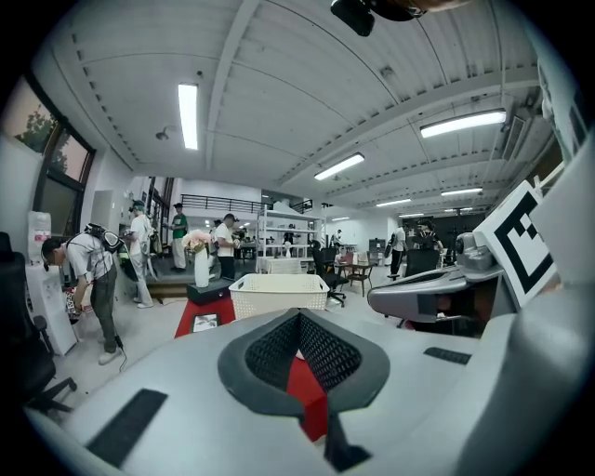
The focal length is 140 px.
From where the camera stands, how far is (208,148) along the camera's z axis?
1.929 m

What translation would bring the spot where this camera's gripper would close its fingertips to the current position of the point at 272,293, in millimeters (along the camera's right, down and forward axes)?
(-88, 118, 332)

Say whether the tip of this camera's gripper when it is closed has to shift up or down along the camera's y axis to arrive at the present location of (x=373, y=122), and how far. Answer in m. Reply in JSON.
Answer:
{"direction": "up", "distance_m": 1.739}

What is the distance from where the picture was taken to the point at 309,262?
3.610 metres

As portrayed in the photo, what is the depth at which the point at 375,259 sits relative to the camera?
4970 millimetres

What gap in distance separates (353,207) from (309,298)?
516.6 centimetres

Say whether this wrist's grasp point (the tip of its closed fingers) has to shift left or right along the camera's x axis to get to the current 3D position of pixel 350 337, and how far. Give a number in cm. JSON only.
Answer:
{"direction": "right", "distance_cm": 1.9}

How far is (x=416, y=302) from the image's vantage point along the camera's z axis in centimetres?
8.9

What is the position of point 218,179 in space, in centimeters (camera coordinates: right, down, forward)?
(-195.5, -151.5, 304.8)

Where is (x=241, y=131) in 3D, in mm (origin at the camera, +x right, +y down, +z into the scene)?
(-908, -1783, 1855)

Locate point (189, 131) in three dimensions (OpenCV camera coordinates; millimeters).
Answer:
(-1394, -1419, 1269)

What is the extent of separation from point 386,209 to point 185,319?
6157mm

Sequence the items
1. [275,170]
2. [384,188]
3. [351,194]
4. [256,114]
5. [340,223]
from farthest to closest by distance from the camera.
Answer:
[340,223], [351,194], [384,188], [275,170], [256,114]

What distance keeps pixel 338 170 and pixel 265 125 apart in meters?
1.554

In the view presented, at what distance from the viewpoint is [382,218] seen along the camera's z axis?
193.99 inches

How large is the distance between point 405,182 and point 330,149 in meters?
2.712

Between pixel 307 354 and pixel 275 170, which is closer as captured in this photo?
pixel 307 354

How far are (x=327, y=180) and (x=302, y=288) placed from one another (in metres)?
3.654

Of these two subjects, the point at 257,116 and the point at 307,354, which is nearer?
the point at 307,354

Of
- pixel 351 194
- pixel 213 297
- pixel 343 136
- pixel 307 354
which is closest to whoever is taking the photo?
pixel 307 354

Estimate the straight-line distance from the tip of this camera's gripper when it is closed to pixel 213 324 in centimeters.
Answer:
49.3

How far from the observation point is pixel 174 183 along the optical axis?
459.3cm

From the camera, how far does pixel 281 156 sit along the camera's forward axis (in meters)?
2.661

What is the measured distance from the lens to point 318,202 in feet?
15.041

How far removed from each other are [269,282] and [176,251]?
3602mm

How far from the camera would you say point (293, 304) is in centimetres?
44.7

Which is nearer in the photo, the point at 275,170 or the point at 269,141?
the point at 269,141
